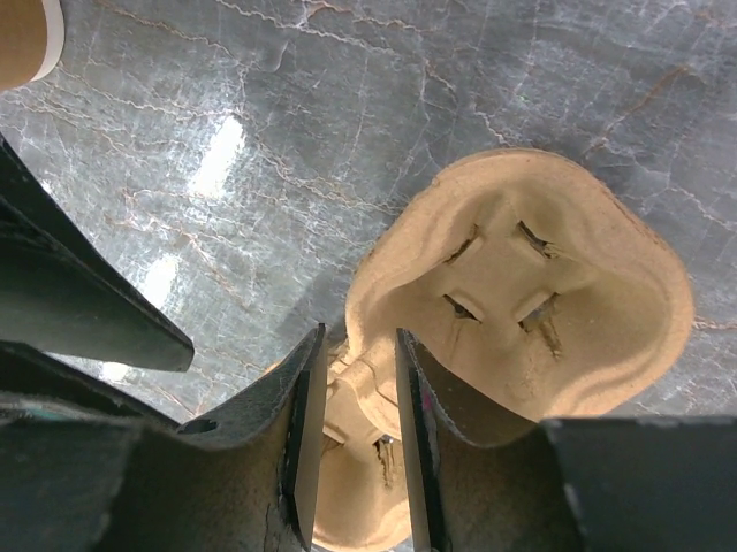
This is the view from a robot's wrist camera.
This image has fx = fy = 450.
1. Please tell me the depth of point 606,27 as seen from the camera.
16 centimeters
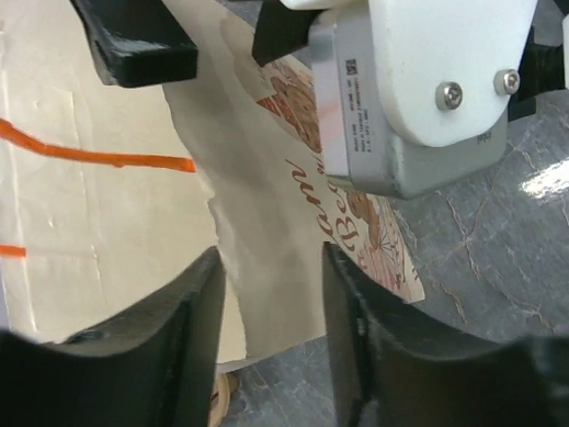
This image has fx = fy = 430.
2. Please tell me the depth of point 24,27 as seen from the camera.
22 centimeters
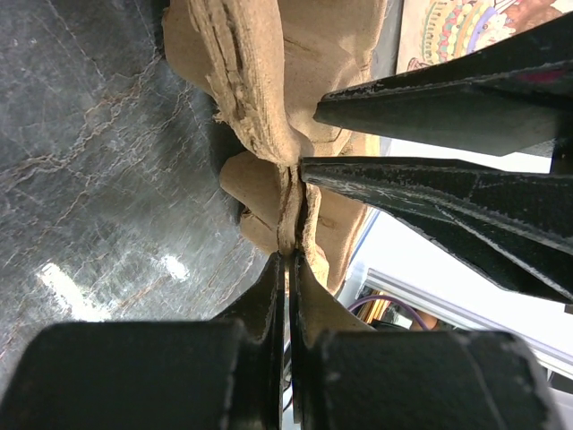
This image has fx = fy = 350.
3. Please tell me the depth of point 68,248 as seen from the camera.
11 centimeters
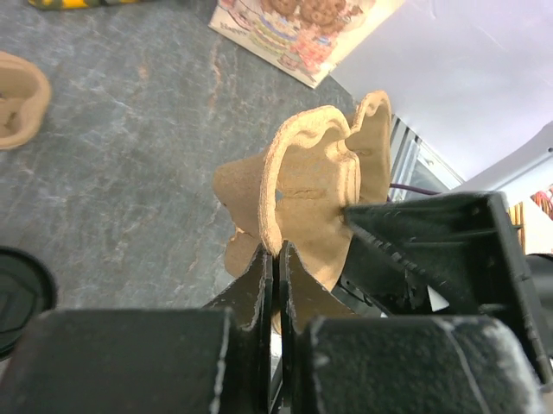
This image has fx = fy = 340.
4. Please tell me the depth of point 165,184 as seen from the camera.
44 centimeters
